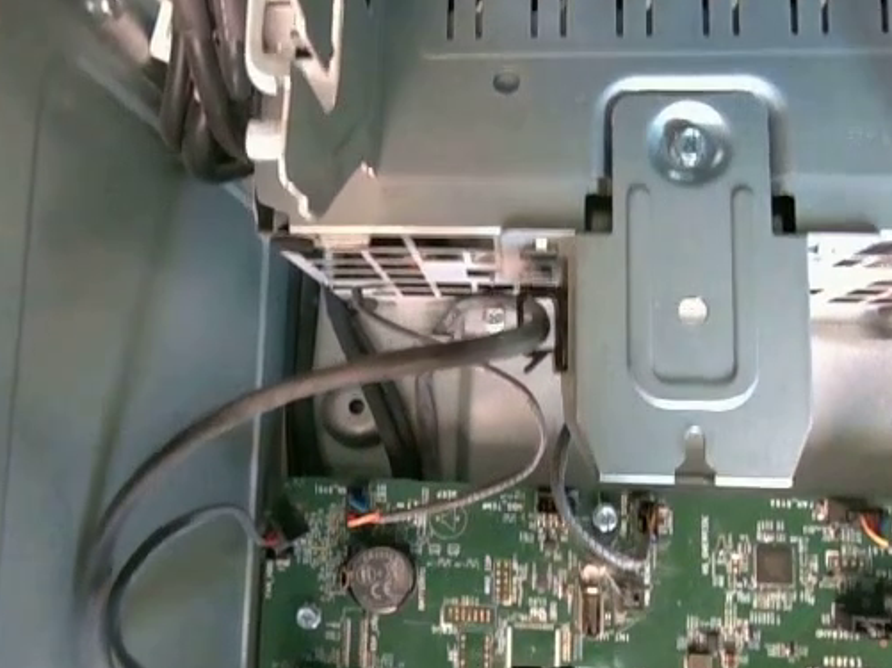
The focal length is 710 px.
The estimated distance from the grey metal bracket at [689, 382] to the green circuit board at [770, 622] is 12 cm.
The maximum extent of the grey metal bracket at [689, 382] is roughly 8 cm.
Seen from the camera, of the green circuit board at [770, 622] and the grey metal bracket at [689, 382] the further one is the green circuit board.
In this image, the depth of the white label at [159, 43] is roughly 15 cm.
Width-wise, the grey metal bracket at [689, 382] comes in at 5 cm.
